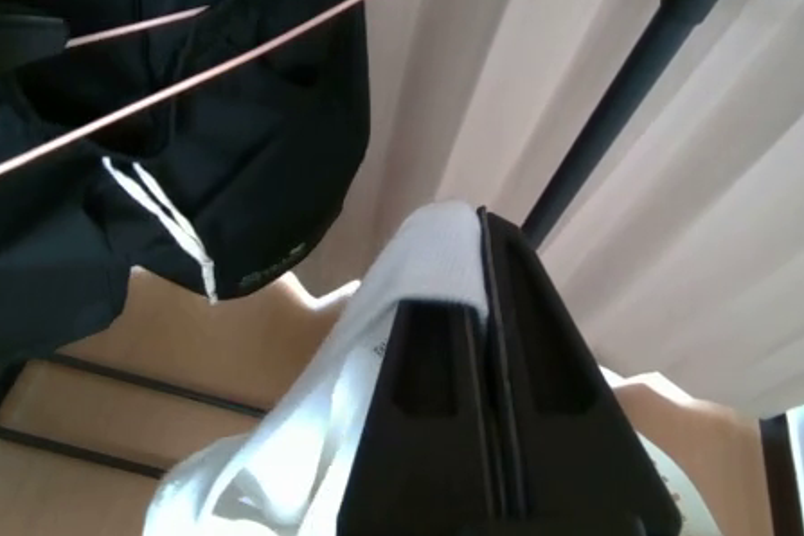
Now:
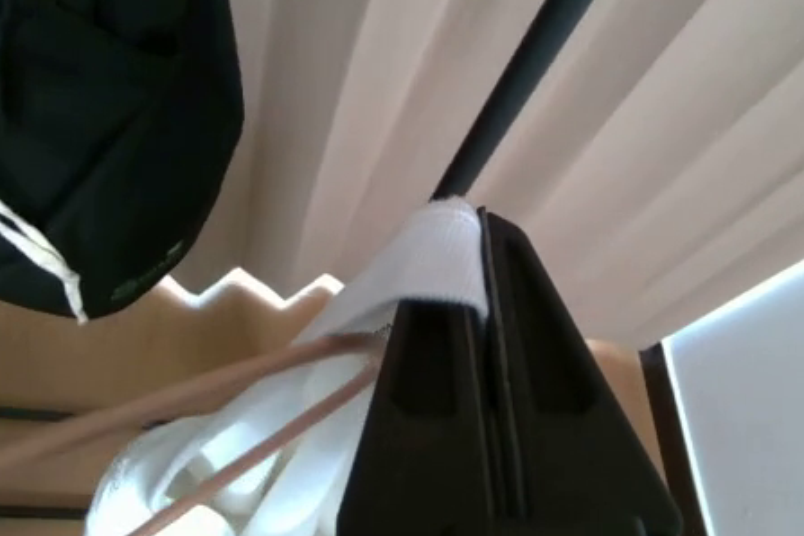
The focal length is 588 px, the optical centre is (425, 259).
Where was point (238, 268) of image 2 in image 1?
[356, 280]
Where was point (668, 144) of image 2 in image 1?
[800, 205]
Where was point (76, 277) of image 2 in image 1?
[211, 263]
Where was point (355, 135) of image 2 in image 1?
[475, 169]
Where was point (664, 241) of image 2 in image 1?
[792, 309]
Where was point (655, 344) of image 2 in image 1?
[778, 415]
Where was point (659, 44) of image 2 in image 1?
[793, 100]
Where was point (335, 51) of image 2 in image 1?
[463, 89]
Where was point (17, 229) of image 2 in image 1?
[172, 217]
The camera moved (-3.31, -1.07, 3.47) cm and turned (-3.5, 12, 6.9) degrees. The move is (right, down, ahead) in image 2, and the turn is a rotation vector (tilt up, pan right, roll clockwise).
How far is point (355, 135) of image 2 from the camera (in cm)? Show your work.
Match in image 1: (475, 169)
Lens distortion: small
Without the rotation = (475, 169) rotated by (3.5, -12, -6.9) degrees = (338, 133)
Shift in x = 338 - 355 = -17 px
Pixels from centre = 338 - 425 = -87 px
Depth = (focal length * move right - pixels from centre * move ahead) / shift = (588 * (-3.31) - (-87) * 3.47) / (-17) = (-1946.28 - (-301.89)) / (-17) = -1644.39 / (-17) = 96.7 cm
